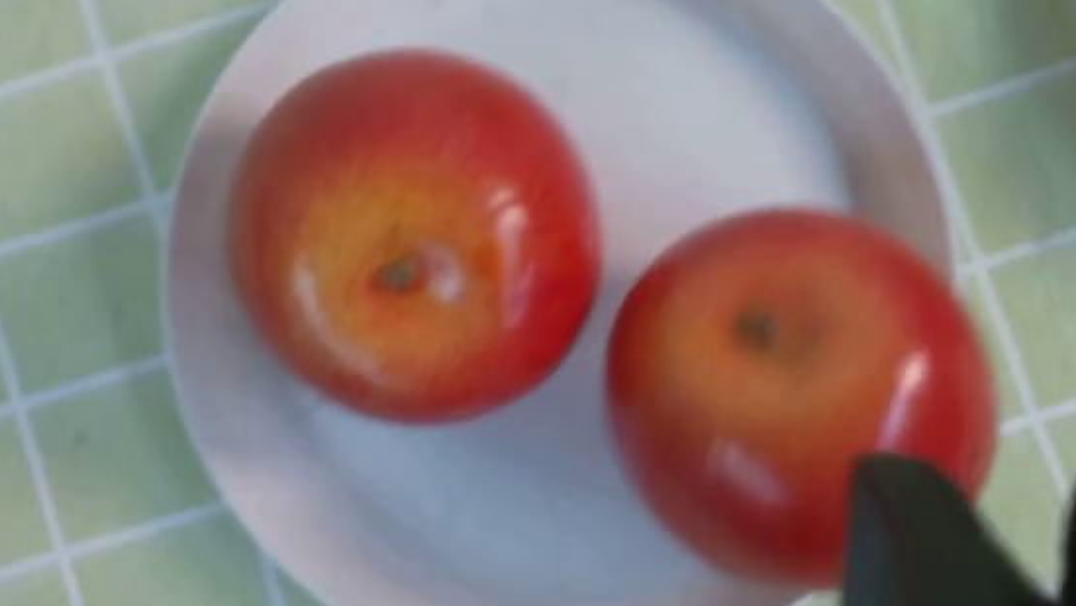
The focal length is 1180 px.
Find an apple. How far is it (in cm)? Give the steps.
Position in the image: (414, 226)
Opposite edges: (228, 235), (598, 235)
Apparent size = 598 - 228 = 370 px
True size ≈ 7.5 cm
Distance = focal length * true size / apparent size = 1180 * 7.5 / 370 = 23.9 cm
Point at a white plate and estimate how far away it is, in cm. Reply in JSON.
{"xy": [489, 544], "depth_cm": 29.2}
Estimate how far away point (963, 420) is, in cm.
21.9
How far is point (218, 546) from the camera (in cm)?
29.8
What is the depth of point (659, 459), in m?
0.228
